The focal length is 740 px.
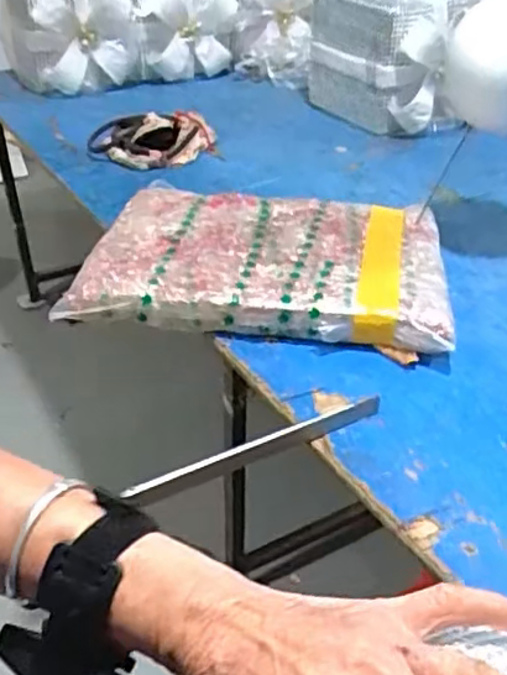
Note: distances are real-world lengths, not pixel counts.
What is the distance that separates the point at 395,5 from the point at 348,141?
0.964ft

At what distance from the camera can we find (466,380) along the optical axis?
98.0 cm

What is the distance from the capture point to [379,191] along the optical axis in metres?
1.447

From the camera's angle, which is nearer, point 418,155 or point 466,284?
point 466,284

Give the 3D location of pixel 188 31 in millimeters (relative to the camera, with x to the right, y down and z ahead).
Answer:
(-173, -816, 2005)

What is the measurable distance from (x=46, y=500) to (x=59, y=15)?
1687 millimetres

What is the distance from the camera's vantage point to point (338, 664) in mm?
264

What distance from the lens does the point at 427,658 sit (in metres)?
0.270

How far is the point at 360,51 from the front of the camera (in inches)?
66.83

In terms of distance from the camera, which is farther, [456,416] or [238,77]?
[238,77]

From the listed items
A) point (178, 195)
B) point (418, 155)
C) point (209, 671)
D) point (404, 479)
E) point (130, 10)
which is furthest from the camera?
point (130, 10)

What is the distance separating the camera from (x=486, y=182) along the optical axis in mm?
1497

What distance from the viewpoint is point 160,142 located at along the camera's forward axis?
1.585 metres

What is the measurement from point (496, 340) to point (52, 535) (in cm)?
86.9

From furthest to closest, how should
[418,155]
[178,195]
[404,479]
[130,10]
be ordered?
[130,10] → [418,155] → [178,195] → [404,479]

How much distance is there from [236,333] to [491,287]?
0.442m

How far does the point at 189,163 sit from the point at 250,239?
51.0 cm

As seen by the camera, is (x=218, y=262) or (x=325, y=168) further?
(x=325, y=168)

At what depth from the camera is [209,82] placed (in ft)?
6.941

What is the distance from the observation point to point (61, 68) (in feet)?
6.383

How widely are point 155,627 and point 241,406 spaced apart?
0.895m

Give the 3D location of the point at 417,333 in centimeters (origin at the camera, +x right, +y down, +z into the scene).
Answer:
(21.8, -0.6, 98.8)

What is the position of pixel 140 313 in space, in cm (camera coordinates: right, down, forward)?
(-15.5, -3.3, 101.9)
